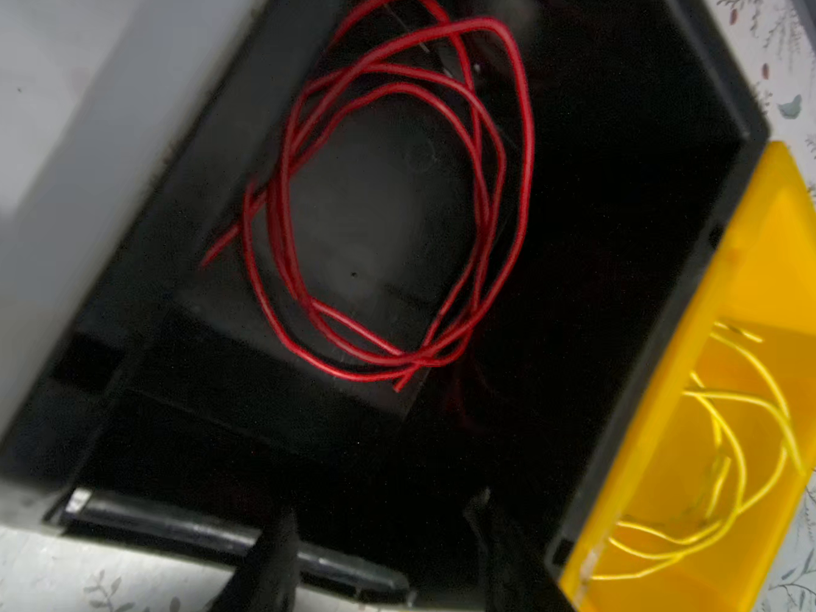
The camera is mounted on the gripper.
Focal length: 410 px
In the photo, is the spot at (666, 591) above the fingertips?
No.
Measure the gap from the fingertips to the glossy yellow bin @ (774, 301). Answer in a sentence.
The glossy yellow bin @ (774, 301) is 18.0 cm away.
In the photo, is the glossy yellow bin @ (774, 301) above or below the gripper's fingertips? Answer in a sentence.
In the photo, the glossy yellow bin @ (774, 301) is above the gripper's fingertips.
